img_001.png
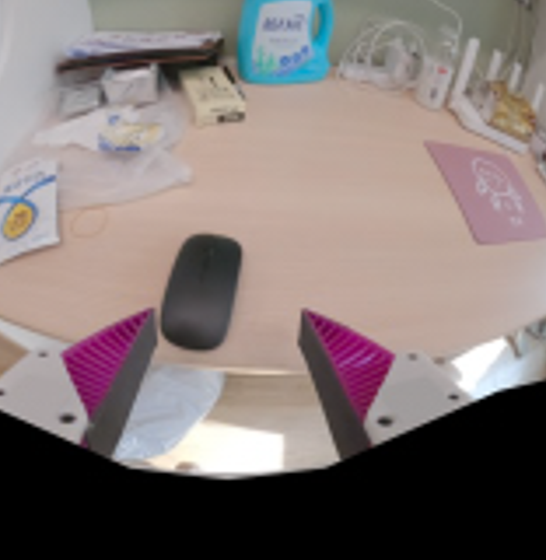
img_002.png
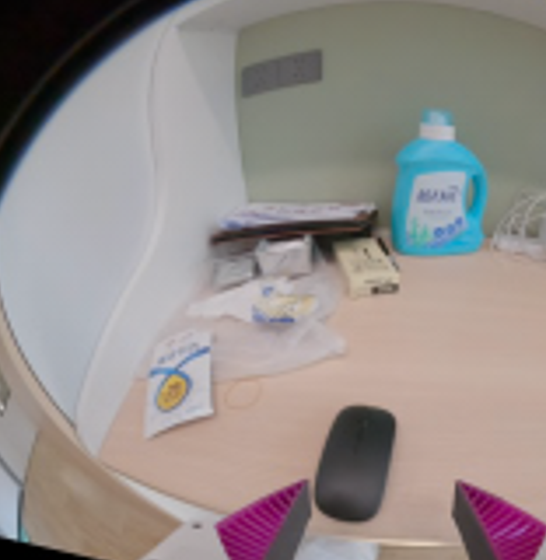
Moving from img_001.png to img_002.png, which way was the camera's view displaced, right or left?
left
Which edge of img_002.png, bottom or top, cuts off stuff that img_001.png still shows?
bottom
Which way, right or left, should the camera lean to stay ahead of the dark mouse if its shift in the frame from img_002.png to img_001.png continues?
left
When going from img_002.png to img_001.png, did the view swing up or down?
down
